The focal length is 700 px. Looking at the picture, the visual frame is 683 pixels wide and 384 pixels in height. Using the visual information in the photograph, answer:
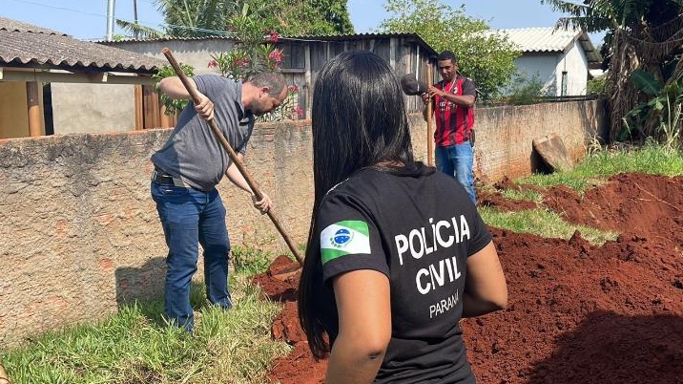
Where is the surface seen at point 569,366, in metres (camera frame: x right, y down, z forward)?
(1.38, 1.05, 4.17)

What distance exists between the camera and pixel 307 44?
1729 centimetres

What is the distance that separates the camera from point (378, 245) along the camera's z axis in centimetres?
163

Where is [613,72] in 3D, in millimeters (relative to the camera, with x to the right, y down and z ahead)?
(6195, -2723, 15686)

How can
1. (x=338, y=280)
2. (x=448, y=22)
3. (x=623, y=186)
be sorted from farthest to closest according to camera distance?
(x=448, y=22) → (x=623, y=186) → (x=338, y=280)

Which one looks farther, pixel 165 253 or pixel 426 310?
pixel 165 253

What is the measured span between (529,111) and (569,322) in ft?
25.9

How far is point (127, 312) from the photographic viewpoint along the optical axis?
15.6 ft

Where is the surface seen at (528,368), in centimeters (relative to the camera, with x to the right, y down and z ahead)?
(116, 109, 428)

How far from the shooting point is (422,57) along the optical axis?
662 inches

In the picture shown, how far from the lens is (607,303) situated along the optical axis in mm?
4832

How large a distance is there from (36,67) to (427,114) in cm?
455

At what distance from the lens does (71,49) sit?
9725 millimetres

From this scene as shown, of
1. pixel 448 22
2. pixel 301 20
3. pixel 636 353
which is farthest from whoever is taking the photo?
pixel 301 20

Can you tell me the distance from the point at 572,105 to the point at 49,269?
1208 cm

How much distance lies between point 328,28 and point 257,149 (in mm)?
22599

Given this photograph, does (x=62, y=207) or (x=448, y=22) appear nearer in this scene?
(x=62, y=207)

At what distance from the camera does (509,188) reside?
32.2 feet

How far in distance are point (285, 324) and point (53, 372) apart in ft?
4.91

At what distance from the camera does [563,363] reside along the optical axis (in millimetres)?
4231

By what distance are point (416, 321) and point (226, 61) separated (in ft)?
30.8

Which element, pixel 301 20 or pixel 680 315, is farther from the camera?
pixel 301 20

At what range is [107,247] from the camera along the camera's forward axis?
477 cm
